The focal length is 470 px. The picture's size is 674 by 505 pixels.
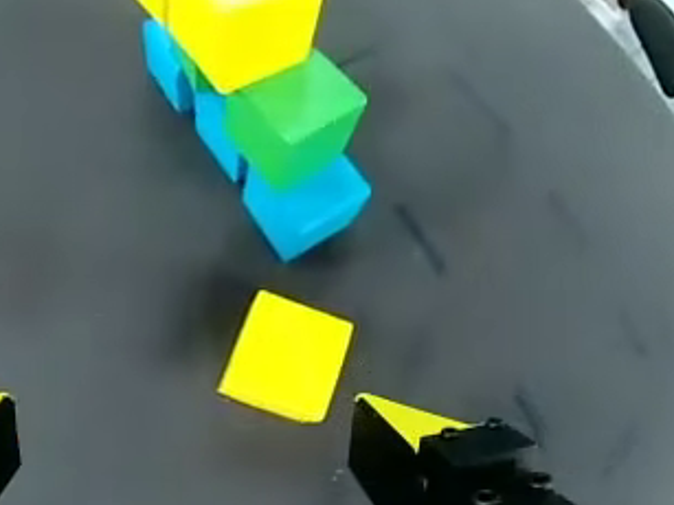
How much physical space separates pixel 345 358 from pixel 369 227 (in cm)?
5.2

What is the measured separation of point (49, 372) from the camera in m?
0.131

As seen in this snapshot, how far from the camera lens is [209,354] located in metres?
0.149

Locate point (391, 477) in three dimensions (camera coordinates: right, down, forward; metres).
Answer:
(0.014, 0.047, 0.091)

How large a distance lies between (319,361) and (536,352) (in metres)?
0.110

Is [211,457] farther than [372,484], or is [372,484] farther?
[211,457]

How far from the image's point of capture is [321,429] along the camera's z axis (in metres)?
0.152

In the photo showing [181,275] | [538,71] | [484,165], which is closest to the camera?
[181,275]

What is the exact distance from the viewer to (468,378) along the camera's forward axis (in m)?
0.173

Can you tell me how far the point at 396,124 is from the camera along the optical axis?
8.05 inches

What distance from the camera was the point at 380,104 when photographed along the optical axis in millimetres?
206

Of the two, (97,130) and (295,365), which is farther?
(97,130)

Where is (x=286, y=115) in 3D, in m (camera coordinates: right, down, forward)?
(-0.012, -0.036, 0.119)

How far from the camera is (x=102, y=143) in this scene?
0.537 feet

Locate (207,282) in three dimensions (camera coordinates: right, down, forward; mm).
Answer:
(-45, 10, 157)

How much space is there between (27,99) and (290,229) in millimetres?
131

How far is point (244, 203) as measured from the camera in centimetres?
17.1

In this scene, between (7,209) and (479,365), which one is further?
(479,365)

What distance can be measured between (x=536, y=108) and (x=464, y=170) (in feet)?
0.256

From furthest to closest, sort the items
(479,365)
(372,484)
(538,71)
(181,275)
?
(538,71) → (479,365) → (181,275) → (372,484)

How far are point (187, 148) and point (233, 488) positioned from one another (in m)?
0.128

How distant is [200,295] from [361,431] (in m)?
0.078

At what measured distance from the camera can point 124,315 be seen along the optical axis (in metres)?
0.145
